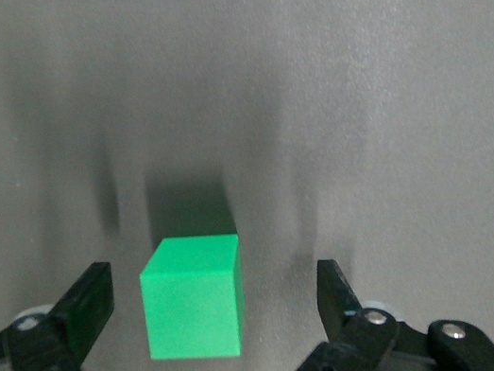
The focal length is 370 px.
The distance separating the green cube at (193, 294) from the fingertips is 31 mm.
